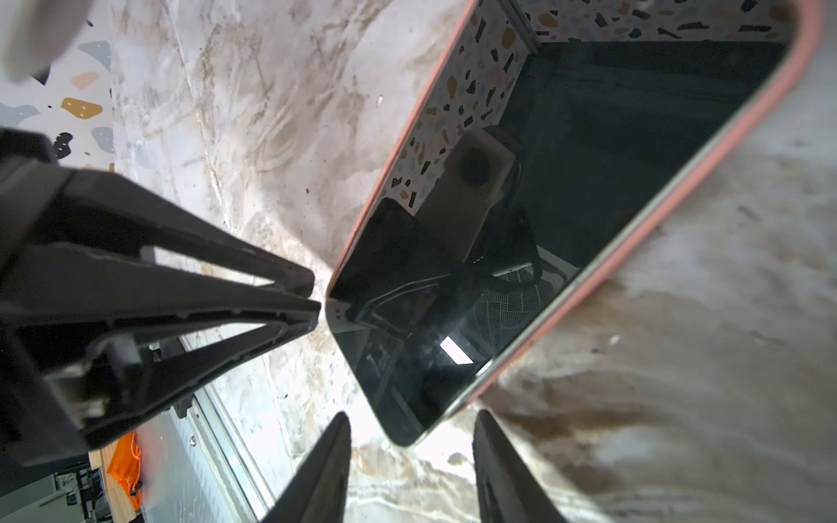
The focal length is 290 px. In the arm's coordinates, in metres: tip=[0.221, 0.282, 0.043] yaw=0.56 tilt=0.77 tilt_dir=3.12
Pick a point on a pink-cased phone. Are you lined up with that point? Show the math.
Pink-cased phone: at (515, 349)
Where the gripper would land, going straight down: (429, 411)
Offset right in the image ≈ 0.028 m
Offset up in the image ≈ 0.026 m
Image right, in the arm's axes = (cos(yaw), sin(yaw)) = (cos(0.56), sin(0.56)) = (0.847, 0.531)
Image up, in the arm's axes = (-sin(yaw), cos(yaw)) = (-0.531, 0.847)
Move = offset right × image right + offset up × image up = 0.028 × (0.847, 0.531) + 0.026 × (-0.531, 0.847) = (0.010, 0.037) m
New position = tip + move = (0.221, 0.282) + (0.010, 0.037) = (0.231, 0.319) m
Distance to move = √(0.010² + 0.037²) = 0.038 m
Lined up (within 0.02 m)? 0.038 ≥ 0.02, so no
